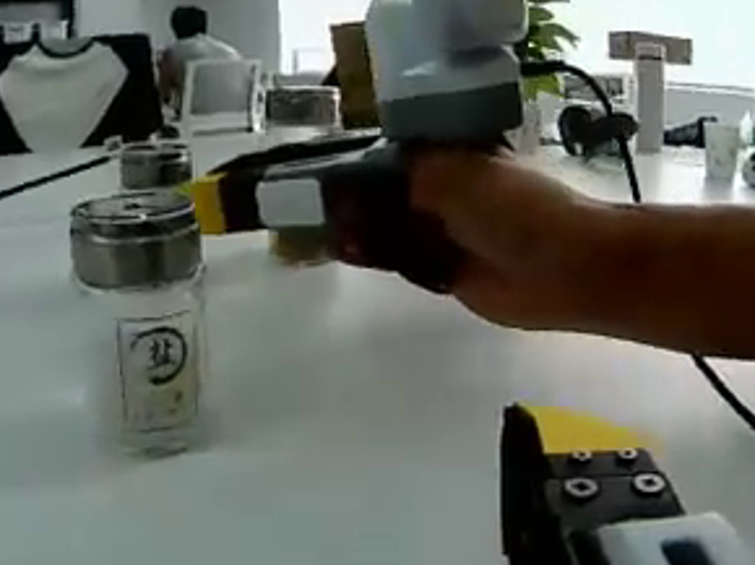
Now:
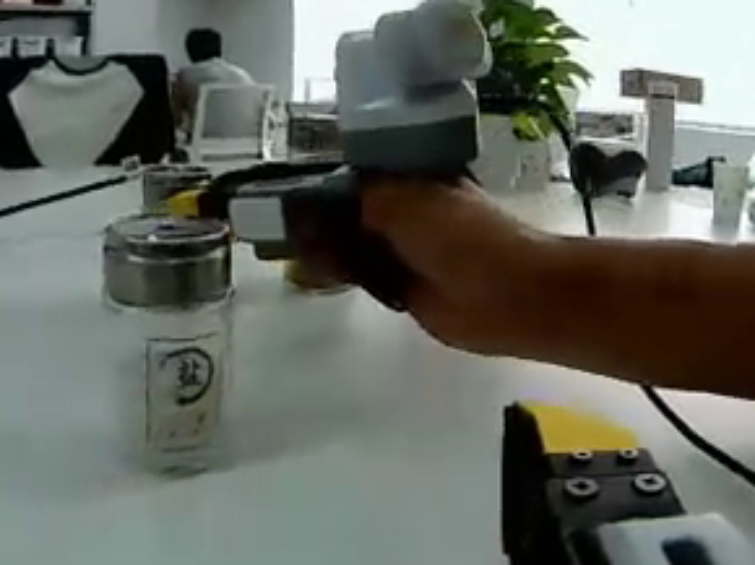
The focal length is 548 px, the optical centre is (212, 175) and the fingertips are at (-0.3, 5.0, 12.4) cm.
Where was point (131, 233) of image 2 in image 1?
[97, 213]
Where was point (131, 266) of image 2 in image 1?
[98, 248]
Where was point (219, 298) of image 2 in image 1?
[190, 275]
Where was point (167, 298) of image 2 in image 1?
[137, 277]
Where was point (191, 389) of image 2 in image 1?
[164, 368]
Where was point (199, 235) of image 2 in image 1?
[164, 213]
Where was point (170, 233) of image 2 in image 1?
[137, 211]
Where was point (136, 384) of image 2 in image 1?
[111, 365]
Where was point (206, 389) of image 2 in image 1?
[181, 368]
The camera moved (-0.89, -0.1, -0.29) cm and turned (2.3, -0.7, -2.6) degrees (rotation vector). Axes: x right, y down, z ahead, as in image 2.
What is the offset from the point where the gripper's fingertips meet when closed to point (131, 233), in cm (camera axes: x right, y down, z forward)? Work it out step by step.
Match in image 1: (97, 213)
Lens distortion: small
Without the rotation = (97, 213) rotated by (-2.3, 0.7, 2.6) degrees = (101, 230)
Shift in x = 101 − 131 = -30 px
Pixels from centre = 101 − 212 = -111 px
Depth = (focal length × move right − pixels from centre × move ahead) ÷ shift = (548 × (-0.89) − (-111) × (-0.29)) ÷ (-30) = (-487.72 − 32.19) ÷ (-30) = -519.91 ÷ (-30) = 17.3 cm
Right of the camera = (x − centre x) × depth ÷ focal length = (131 − 212) × 17.3 ÷ 548 = -2.6 cm
Down from the camera = (y − centre y) × depth ÷ focal length = (233 − 175) × 17.3 ÷ 548 = 1.8 cm
Offset = (right, down, depth) − fingertips = (-2.6, 1.8, 17.3) − (-0.3, 5.0, 12.4) = (-2.3, -3.2, 4.9) cm
Between the fingers? no
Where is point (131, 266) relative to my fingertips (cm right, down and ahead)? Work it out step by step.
Match in image 1: (98, 248)
Lens distortion: small
Without the rotation = (98, 248) rotated by (-2.3, 0.7, 2.6) degrees = (101, 265)
Shift in x = 101 − 131 = -30 px
Pixels from centre = 101 − 212 = -111 px
Depth = (focal length × move right − pixels from centre × move ahead) ÷ shift = (548 × (-0.89) − (-111) × (-0.29)) ÷ (-30) = (-487.72 − 32.19) ÷ (-30) = -519.91 ÷ (-30) = 17.3 cm
Right of the camera = (x − centre x) × depth ÷ focal length = (131 − 212) × 17.3 ÷ 548 = -2.6 cm
Down from the camera = (y − centre y) × depth ÷ focal length = (266 − 175) × 17.3 ÷ 548 = 2.9 cm
Offset = (right, down, depth) − fingertips = (-2.6, 2.9, 17.3) − (-0.3, 5.0, 12.4) = (-2.3, -2.1, 4.9) cm
Between the fingers? no
